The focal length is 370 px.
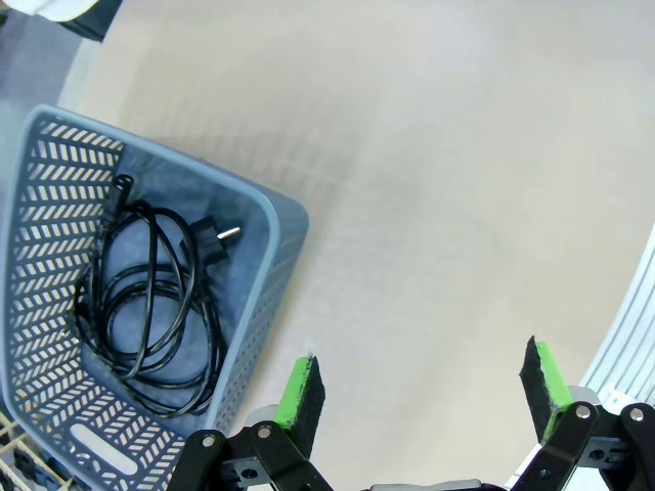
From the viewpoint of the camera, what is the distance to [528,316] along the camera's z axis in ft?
0.93

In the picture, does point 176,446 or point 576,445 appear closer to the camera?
point 576,445

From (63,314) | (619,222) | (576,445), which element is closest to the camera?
(576,445)

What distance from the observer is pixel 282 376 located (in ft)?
1.06

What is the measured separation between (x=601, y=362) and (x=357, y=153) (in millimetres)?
300

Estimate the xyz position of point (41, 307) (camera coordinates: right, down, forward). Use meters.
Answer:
(-0.273, 0.054, 0.276)

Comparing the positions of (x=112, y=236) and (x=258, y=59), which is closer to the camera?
(x=258, y=59)

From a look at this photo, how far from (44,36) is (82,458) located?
2034 millimetres

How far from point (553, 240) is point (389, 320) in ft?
0.52

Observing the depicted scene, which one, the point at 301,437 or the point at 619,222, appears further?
the point at 619,222

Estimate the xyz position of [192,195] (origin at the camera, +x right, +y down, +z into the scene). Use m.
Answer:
(-0.119, -0.049, 0.310)

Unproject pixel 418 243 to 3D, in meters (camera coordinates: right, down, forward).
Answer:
(0.073, -0.006, 0.292)

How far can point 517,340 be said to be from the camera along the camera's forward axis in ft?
0.94

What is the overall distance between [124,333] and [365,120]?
12.46 inches

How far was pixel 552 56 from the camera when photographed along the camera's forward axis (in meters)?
0.25

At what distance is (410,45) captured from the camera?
0.893 ft

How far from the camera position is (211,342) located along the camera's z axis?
0.988 ft

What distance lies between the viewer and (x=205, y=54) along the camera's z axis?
11.75 inches

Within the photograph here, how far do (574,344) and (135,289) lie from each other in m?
0.42

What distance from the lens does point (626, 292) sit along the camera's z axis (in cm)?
26.5

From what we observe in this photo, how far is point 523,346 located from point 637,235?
15.5 centimetres

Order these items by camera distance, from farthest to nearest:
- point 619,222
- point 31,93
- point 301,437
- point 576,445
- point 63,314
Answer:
point 31,93
point 63,314
point 619,222
point 301,437
point 576,445

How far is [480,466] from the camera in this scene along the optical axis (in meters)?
0.30
